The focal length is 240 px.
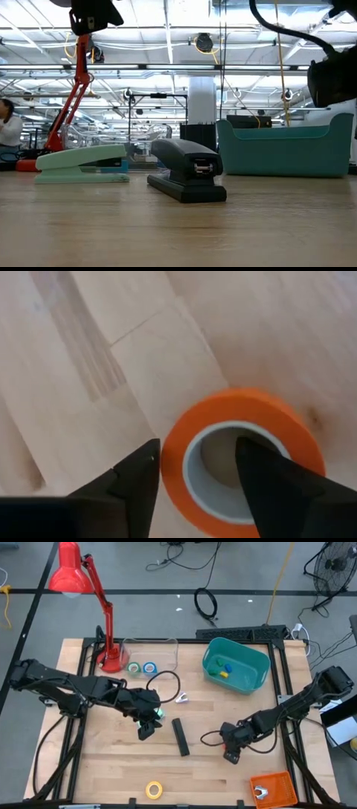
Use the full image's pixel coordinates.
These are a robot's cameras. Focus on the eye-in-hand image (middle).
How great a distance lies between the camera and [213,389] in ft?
0.32

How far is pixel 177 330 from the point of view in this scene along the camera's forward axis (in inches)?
3.84

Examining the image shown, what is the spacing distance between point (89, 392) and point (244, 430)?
73 mm

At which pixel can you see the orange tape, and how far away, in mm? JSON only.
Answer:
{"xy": [175, 454], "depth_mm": 89}

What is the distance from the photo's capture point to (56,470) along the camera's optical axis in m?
0.13

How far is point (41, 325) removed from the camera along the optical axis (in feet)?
0.38

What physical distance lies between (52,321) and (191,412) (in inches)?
3.25

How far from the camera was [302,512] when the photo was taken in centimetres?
6.1

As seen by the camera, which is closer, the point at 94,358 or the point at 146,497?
the point at 146,497

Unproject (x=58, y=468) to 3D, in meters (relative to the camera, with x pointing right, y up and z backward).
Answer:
(-0.066, -0.035, -0.130)

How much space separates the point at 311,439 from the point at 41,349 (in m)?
0.12

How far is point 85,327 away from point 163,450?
66 mm

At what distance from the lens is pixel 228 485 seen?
101 mm

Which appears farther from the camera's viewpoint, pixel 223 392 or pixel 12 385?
pixel 12 385

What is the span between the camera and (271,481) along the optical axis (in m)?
0.07

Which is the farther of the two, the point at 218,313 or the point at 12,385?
the point at 12,385

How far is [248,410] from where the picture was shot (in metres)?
0.08

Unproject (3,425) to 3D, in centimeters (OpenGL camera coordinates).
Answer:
(-10.1, -1.2, -13.6)
